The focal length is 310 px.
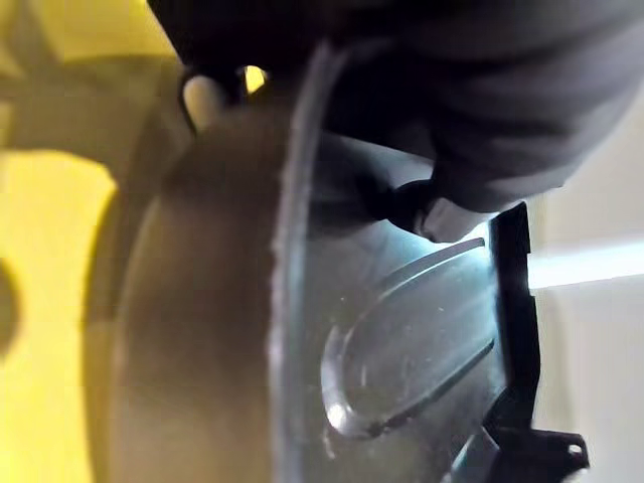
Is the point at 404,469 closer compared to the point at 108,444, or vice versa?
the point at 108,444

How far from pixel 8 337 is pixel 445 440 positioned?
13.0 centimetres

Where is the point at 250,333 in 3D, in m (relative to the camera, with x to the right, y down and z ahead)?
(-0.010, 0.010, 0.040)

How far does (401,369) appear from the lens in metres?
0.09

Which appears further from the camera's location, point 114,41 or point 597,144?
point 114,41

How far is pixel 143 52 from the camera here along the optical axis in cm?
9.7

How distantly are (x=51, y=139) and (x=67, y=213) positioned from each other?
0.064 feet

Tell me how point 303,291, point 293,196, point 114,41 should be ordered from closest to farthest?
point 293,196
point 303,291
point 114,41

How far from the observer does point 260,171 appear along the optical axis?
0.05m

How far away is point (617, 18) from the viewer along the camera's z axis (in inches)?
1.31

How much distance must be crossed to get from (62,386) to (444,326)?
0.351ft

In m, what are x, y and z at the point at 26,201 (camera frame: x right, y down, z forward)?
(-0.072, -0.014, 0.074)

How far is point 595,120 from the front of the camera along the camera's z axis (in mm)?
43

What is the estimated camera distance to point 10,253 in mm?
71

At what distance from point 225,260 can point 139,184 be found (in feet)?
0.20

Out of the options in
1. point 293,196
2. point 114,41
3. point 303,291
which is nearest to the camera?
point 293,196

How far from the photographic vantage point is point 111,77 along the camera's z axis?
0.295ft

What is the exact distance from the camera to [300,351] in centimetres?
6.5

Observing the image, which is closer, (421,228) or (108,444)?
(108,444)

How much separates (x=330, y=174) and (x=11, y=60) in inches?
3.34

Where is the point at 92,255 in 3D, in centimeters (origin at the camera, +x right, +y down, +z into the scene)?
(-5.6, -0.1, 7.4)

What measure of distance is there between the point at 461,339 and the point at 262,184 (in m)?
0.11

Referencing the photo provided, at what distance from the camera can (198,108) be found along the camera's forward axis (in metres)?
0.07
